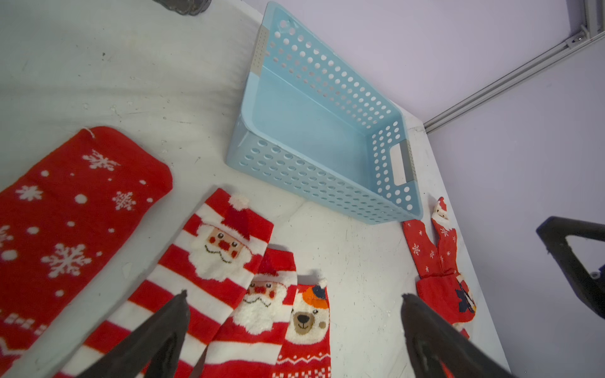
Prompt: If this image were projected onto a thin translucent screen, which side of the snowflake sock at pixel 74,208 would the striped sock at pixel 244,347 seem to be on, left or right, to someone standing behind the screen?
Response: left

Prompt: For someone standing across from the camera and looking straight back at it, is the snowflake sock at pixel 74,208 to the left or right of the striped sock at pixel 244,347?
Response: right

